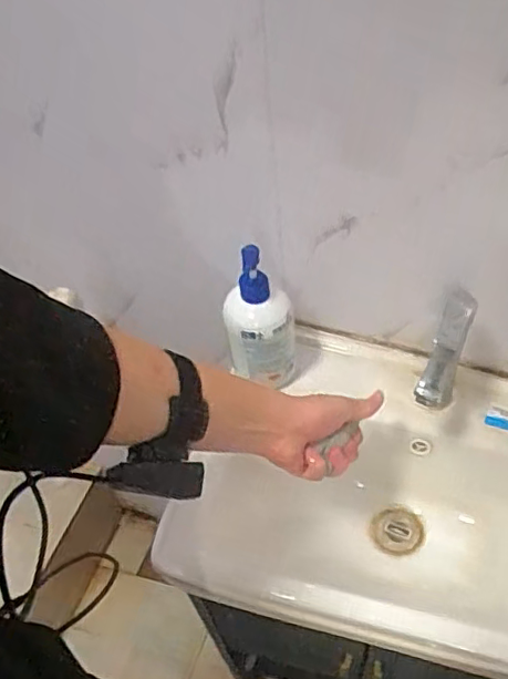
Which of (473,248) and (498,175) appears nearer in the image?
(498,175)

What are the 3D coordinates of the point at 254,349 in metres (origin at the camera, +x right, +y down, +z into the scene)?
(0.005, 0.018, 0.729)

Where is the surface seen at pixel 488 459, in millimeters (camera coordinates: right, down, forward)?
(284, 143, 709)

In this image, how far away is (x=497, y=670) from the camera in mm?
543

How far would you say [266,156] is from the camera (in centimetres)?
70.7

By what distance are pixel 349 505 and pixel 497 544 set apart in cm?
20.1

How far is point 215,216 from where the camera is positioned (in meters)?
0.785

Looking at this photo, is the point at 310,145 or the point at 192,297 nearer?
the point at 310,145

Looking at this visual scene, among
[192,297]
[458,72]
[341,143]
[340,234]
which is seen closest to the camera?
[458,72]

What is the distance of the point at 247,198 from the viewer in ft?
2.443

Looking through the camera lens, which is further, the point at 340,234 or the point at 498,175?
the point at 340,234

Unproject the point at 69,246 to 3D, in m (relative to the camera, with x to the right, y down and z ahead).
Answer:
(-0.223, -0.102, 0.914)

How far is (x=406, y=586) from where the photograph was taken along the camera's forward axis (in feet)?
2.281

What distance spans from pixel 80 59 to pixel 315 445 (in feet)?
1.405

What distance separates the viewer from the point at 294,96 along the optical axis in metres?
0.652

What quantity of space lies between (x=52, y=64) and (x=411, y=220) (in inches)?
14.75

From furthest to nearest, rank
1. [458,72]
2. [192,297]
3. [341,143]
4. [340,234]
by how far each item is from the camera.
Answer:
[192,297]
[340,234]
[341,143]
[458,72]

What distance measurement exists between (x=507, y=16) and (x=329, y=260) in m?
0.300

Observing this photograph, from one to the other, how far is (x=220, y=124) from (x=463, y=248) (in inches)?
10.69

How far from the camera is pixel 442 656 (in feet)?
1.858

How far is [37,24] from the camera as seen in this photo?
2.310 feet

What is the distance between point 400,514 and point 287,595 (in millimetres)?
224

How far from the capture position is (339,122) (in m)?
0.651
